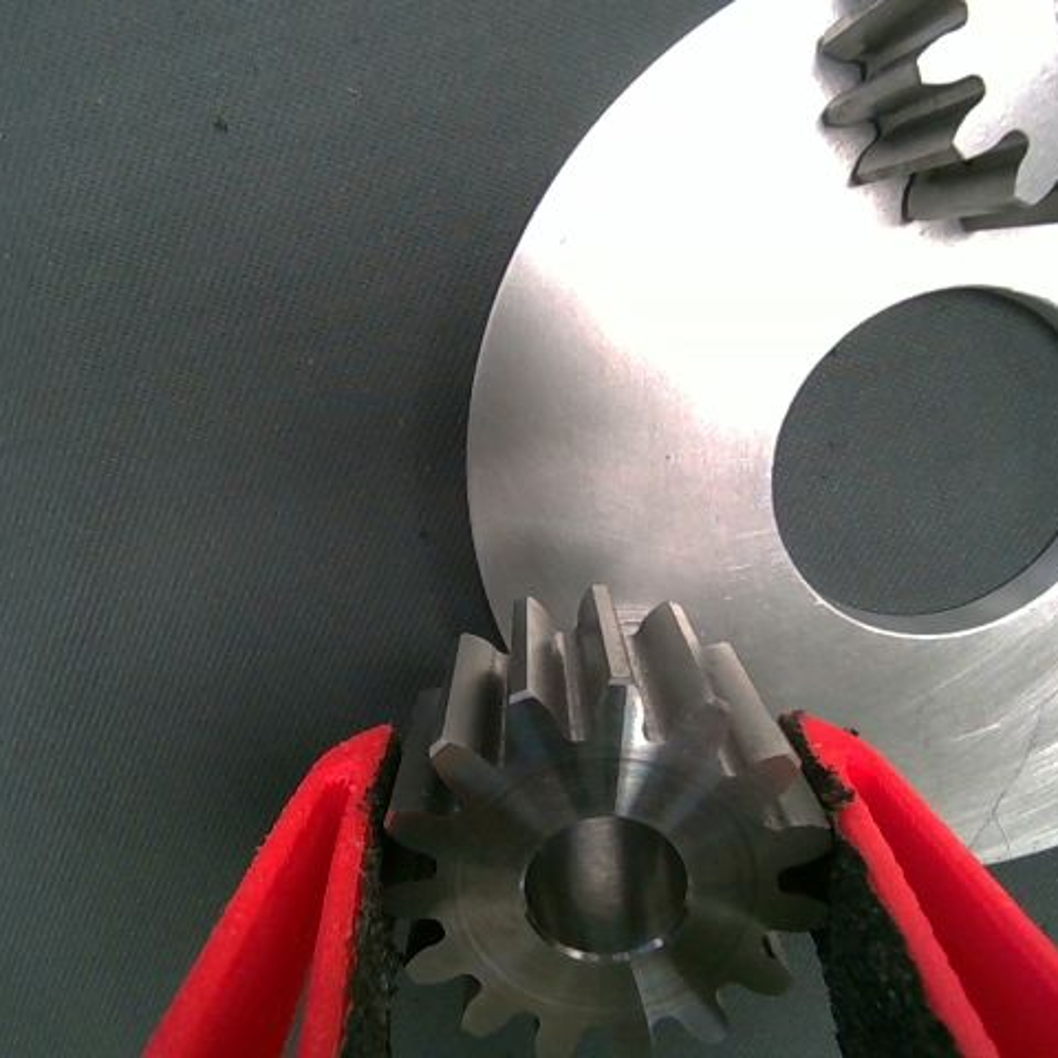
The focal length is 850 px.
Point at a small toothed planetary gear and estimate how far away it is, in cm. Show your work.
Pixel: (605, 858)
Edges: (386, 822), (825, 822)
Size in pixels = 825 - 386 = 439 px
True size ~ 3.9 cm
Depth = focal length * true size / size in pixels = 850 * 3.9 / 439 = 7.6 cm
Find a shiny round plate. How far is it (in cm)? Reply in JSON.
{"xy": [684, 395], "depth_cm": 11.2}
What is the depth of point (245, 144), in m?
0.109
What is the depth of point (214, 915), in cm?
14.2
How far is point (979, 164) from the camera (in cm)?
8.7
